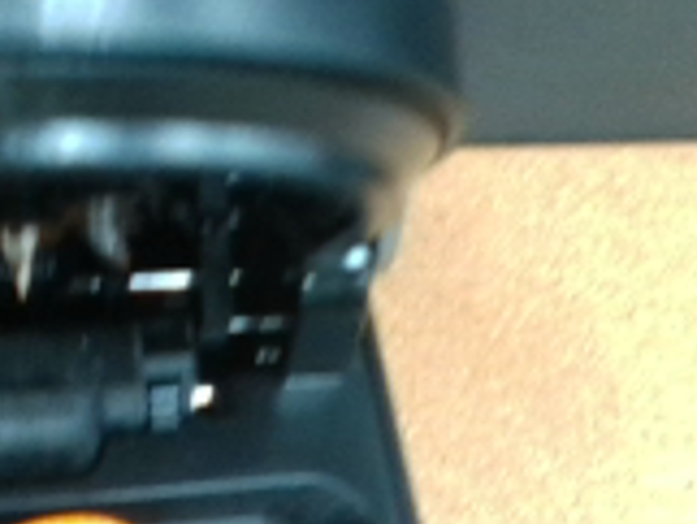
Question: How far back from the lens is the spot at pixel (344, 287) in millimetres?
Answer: 200

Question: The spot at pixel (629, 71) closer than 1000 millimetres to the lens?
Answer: yes

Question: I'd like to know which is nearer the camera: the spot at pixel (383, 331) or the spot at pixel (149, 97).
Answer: spot at pixel (149, 97)

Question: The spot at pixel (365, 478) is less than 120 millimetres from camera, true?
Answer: no

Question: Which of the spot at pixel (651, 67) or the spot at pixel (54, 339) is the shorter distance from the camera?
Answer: spot at pixel (54, 339)

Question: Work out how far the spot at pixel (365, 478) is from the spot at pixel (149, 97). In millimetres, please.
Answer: 108

